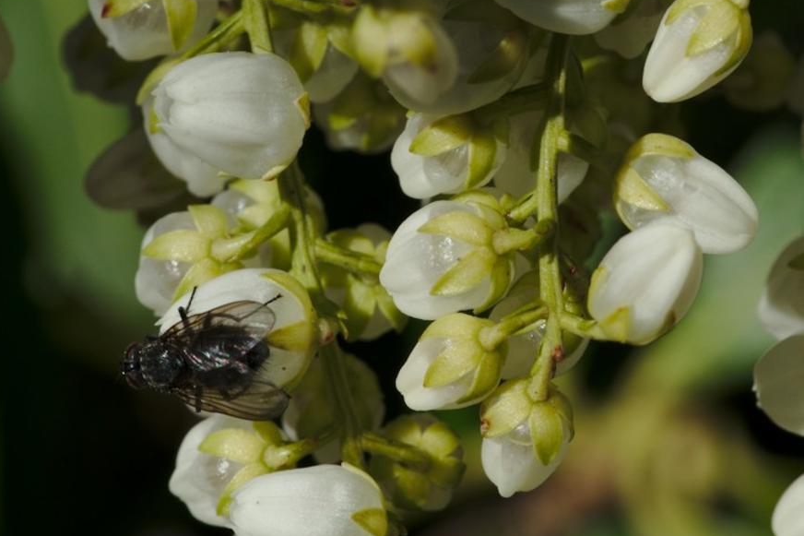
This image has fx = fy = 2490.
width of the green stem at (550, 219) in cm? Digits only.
0.1
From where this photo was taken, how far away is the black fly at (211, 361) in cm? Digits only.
10.5
